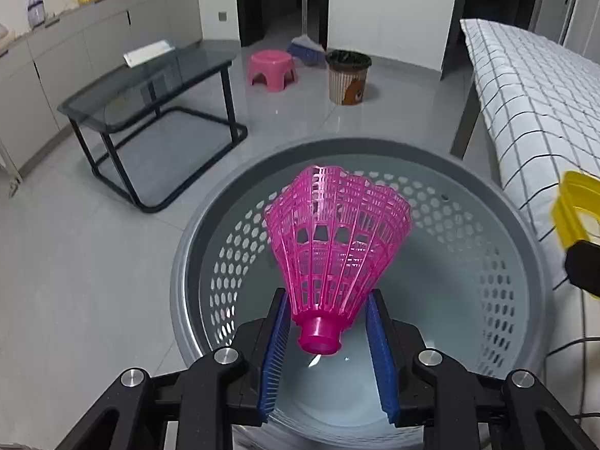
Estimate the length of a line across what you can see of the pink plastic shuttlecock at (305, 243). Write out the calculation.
True size ≈ 5.5 cm
Opposite edges: (264, 218), (375, 286)
Size in pixels = √((375 − 264)² + (286 − 218)²) = 130 px
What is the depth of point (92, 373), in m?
0.707
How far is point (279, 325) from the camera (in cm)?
10.0
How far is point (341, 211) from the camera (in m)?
0.121
